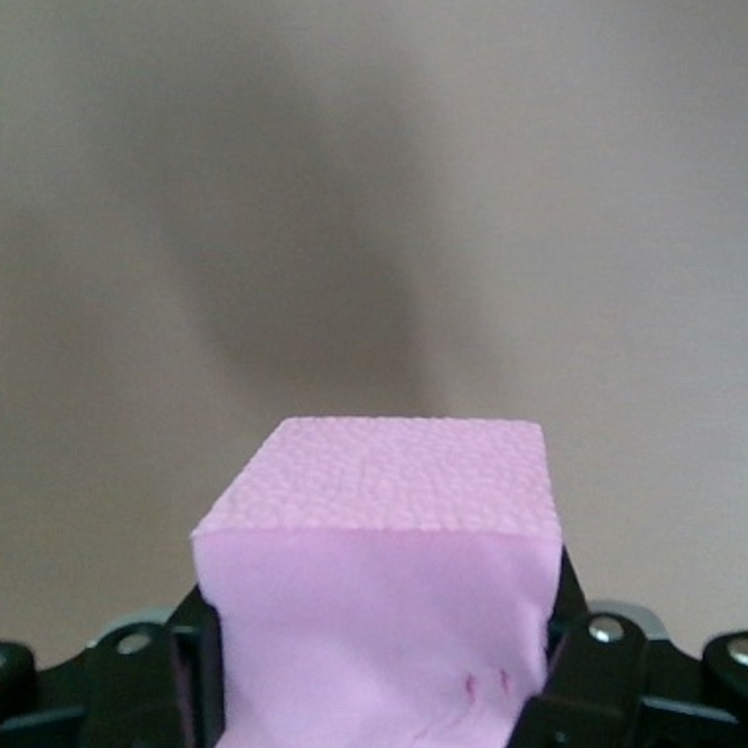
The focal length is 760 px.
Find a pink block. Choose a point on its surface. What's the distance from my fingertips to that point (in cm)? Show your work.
Where the fingertips would meet: pixel (398, 556), depth ≈ 16.4 cm
Pink block: pixel (379, 552), depth ≈ 11.2 cm
Forward = object depth − fingertip depth = 11.2 − 16.4 = -5.2 cm
Right of the fingertips ≈ 0.1 cm
Down from the fingertips ≈ -2.0 cm
Distance = √(forward² + right² + down²) = √((-5.2)² + 0.1² + (-2.0)²) = 5.6 cm
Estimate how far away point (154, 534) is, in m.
0.30
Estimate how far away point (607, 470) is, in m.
0.27
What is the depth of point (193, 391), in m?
0.30
